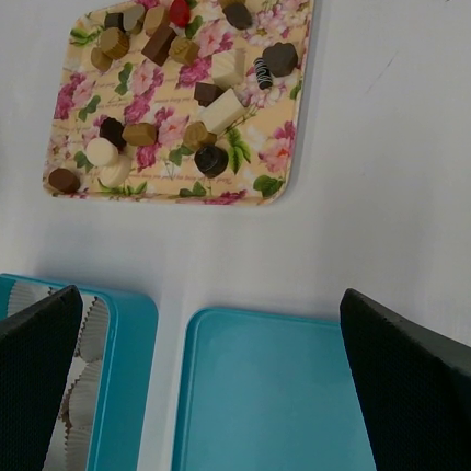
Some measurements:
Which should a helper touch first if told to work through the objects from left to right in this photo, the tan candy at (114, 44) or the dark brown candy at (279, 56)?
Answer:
The tan candy
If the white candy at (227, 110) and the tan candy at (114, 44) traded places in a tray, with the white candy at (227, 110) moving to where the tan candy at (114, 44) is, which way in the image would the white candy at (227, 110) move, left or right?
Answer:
Left
